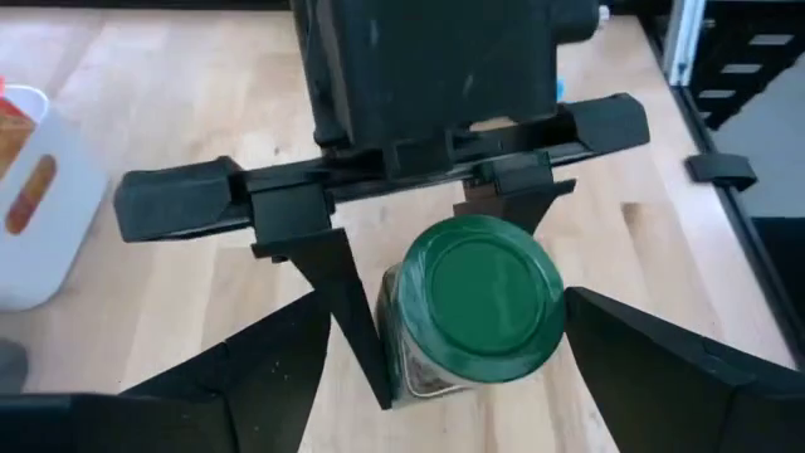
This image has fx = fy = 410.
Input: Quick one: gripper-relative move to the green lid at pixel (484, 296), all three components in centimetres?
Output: The hand-frame displacement from the fingertips to the green lid at pixel (484, 296) is 0.9 cm right, 0.6 cm up and 0.8 cm back.
